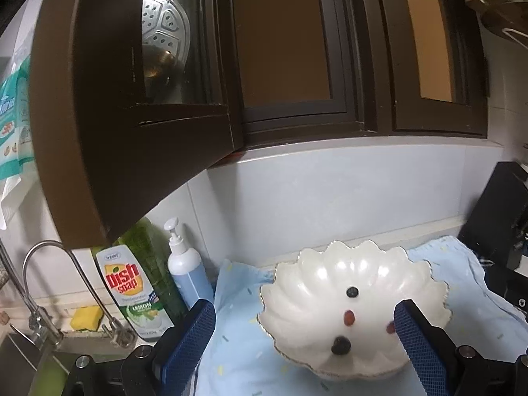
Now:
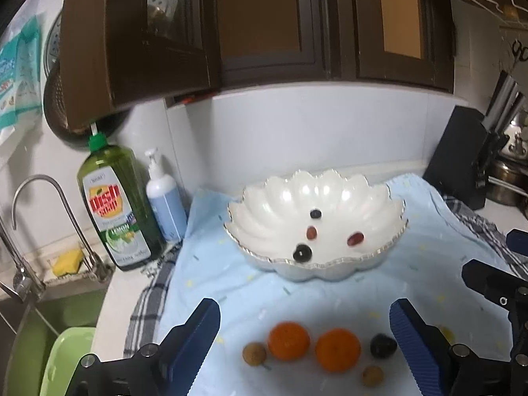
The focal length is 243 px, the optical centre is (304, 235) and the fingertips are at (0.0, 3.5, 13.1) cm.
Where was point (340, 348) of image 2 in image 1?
out of view
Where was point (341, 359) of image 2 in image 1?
out of view
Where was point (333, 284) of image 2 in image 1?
[373, 382]
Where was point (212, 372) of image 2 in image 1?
out of view
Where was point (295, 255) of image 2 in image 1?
[333, 349]
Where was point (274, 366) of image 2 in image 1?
out of view
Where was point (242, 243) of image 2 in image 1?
[276, 335]
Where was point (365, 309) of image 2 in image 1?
out of view
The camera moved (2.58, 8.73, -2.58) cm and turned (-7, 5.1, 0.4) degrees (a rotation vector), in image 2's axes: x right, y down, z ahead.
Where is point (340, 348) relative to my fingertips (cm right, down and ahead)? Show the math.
In image 1: out of view, so can't triangulate
Estimated depth ≈ 21.6 cm
Right of the camera ≈ 3.5 cm
Down from the camera ≈ 11.0 cm
Offset = (right, down, depth) - fingertips = (3.5, 11.0, 21.6) - (0.0, 3.5, 13.1) = (3.5, 7.5, 8.5) cm
Between the fingers? no
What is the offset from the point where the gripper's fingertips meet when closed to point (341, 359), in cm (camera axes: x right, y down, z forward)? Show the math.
In image 1: out of view, so can't triangulate
Estimated depth ≈ 21.2 cm
Right of the camera ≈ 3.6 cm
Down from the camera ≈ 12.0 cm
Offset = (right, down, depth) - fingertips = (3.6, 12.0, 21.2) - (0.0, 3.5, 13.1) = (3.6, 8.5, 8.1) cm
Between the fingers? no
